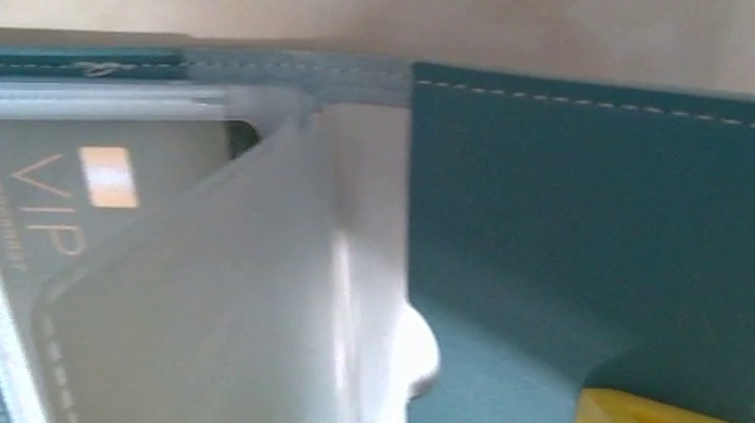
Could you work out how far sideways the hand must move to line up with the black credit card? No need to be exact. Left by 0.06 m
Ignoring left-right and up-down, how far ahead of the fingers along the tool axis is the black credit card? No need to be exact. About 0.03 m
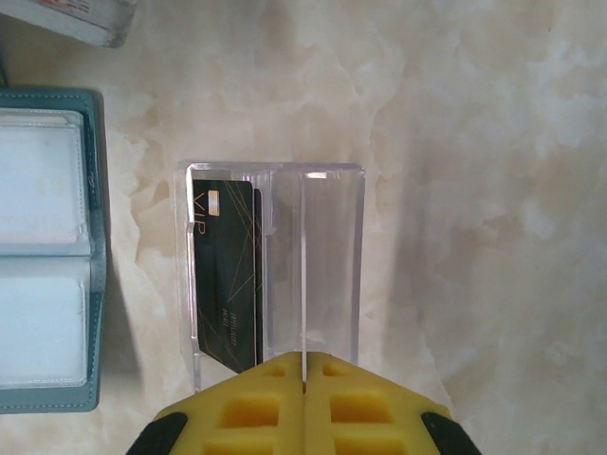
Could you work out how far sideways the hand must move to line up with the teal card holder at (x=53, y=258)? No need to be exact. Left by 0.12 m
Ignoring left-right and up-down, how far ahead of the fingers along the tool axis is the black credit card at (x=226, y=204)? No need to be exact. About 0.08 m
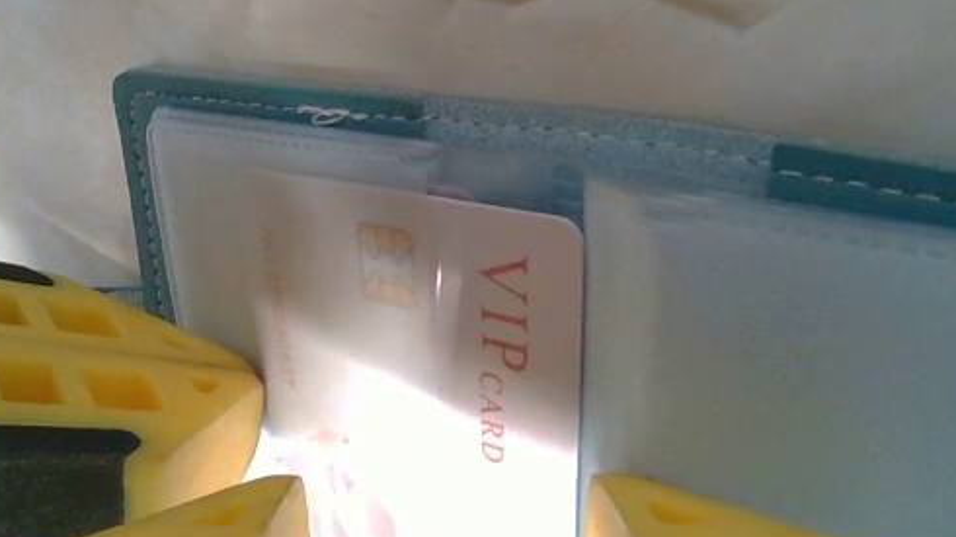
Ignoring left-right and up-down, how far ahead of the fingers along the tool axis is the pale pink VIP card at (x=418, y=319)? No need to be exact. About 0.02 m
